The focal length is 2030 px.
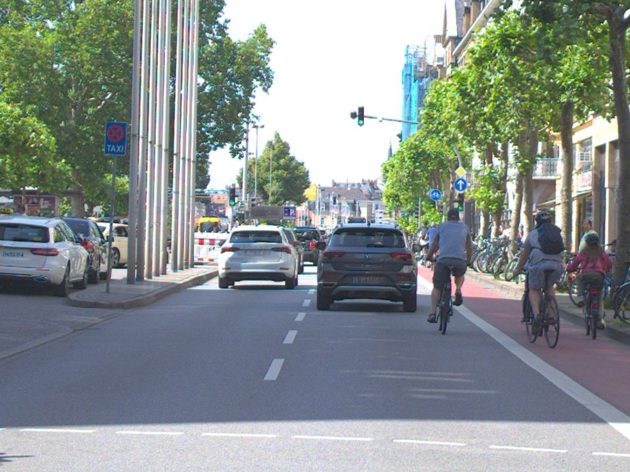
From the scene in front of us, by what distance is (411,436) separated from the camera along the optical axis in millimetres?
14556

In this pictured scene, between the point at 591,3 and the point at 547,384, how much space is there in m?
18.0

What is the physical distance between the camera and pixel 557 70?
4497 cm

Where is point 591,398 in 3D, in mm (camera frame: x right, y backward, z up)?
(2501, -18349, -1459)

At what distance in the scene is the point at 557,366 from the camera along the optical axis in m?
22.6

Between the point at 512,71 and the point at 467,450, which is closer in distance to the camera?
the point at 467,450

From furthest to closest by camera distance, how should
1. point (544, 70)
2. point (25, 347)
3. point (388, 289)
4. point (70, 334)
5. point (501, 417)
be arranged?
point (544, 70)
point (388, 289)
point (70, 334)
point (25, 347)
point (501, 417)

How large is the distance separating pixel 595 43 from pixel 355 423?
26.5 meters

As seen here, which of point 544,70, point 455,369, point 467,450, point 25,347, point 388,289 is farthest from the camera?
point 544,70

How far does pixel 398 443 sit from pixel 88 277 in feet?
84.5

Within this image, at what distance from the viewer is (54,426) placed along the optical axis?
15415 mm

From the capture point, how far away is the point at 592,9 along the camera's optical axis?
3681 centimetres

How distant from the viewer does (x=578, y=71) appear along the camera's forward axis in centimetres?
4470

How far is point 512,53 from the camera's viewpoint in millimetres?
46898

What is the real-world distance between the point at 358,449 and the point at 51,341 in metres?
12.6

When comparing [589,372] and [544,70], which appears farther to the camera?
[544,70]

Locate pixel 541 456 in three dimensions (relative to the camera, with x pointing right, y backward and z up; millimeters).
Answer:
(1511, -13489, -1461)

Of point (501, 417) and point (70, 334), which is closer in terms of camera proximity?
point (501, 417)

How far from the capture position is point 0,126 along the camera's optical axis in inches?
2629

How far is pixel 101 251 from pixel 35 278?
2.92 meters

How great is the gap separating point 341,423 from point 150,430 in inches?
59.2

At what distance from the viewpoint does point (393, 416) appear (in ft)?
52.4

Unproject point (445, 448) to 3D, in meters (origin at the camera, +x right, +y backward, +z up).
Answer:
(0.90, -13.88, -1.44)
